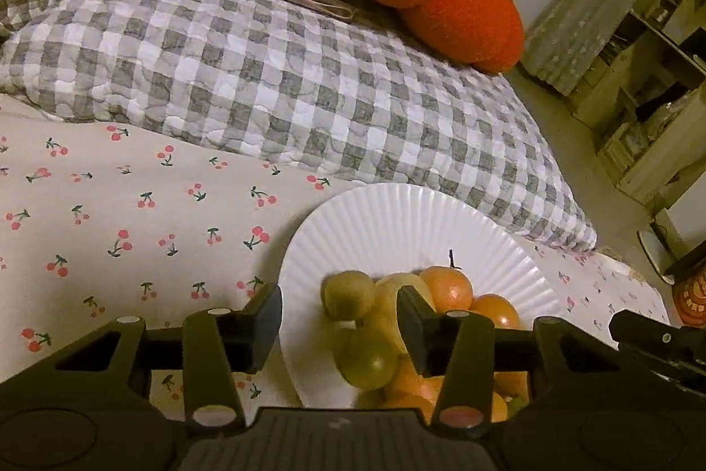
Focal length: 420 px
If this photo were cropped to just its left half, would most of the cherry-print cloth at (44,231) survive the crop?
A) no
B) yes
B) yes
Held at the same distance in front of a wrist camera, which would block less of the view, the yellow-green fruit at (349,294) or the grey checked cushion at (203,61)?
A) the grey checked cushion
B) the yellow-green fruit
B) the yellow-green fruit
